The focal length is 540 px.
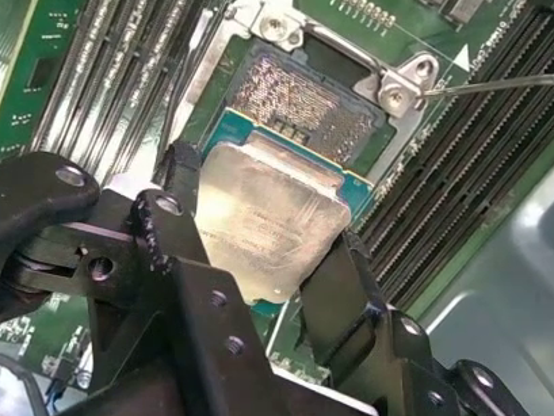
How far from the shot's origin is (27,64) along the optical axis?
0.149m

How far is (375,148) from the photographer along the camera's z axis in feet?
0.640

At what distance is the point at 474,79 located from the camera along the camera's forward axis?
0.188 metres

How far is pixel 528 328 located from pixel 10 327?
7.86 inches

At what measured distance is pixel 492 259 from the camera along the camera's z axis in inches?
8.33

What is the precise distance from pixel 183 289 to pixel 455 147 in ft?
0.464

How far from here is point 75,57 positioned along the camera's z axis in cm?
17.0

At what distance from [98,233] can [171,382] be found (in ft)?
0.123

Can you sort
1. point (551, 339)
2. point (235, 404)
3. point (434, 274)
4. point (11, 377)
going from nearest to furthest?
point (235, 404), point (551, 339), point (434, 274), point (11, 377)

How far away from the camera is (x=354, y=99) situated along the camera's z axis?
0.605 feet

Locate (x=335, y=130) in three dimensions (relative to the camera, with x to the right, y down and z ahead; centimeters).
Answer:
(1.9, -2.6, 18.9)

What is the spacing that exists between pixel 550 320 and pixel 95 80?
0.165 metres

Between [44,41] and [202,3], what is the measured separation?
50 mm

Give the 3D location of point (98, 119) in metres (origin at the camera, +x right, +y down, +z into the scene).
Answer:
(-0.061, -0.030, 0.180)

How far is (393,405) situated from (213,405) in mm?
40

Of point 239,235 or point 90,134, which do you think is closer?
point 239,235

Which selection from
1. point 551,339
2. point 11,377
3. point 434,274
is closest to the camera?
point 551,339

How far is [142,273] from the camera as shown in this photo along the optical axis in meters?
0.098

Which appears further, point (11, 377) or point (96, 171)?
point (11, 377)

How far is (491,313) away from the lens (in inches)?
7.84

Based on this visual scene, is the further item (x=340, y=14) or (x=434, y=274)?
(x=434, y=274)

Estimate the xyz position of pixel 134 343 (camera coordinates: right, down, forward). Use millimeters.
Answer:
(-25, 24, 91)

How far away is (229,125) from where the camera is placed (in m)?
0.134
